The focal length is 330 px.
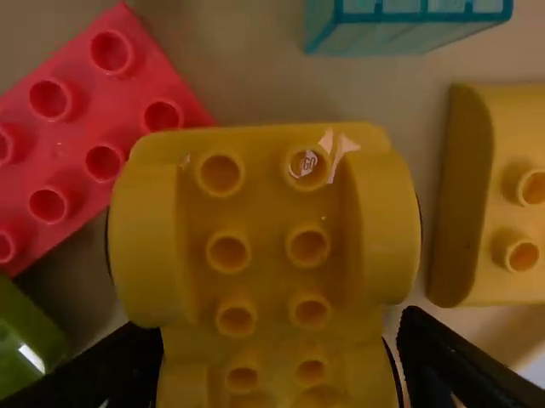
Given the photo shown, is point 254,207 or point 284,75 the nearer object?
point 254,207

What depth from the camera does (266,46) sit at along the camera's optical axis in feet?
0.27

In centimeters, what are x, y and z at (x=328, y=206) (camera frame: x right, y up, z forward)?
(0.9, 0.0, 6.5)

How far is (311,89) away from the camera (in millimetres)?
86

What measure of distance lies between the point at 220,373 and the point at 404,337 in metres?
0.05

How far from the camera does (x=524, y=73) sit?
0.09 meters

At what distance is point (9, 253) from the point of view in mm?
76

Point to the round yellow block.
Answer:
[502,153]

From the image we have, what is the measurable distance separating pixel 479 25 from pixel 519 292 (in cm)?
6.4

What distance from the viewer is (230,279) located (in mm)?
68

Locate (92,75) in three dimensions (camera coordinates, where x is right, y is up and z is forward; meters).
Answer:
(-0.040, 0.028, 0.071)

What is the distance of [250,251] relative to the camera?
66mm

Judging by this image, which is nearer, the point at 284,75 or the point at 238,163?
the point at 238,163

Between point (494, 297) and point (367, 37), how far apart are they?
0.07m

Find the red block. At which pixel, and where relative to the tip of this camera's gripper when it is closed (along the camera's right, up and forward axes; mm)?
(89, 131), offset (-43, 51, -22)

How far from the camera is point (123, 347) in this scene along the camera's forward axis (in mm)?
73

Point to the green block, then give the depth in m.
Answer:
(25, 341), 0.074 m

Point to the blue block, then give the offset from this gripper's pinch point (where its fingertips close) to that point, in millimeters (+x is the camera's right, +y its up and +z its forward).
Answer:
[409,25], offset (24, 68, -33)

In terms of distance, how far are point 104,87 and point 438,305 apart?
0.10m

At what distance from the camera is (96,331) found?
9.8cm
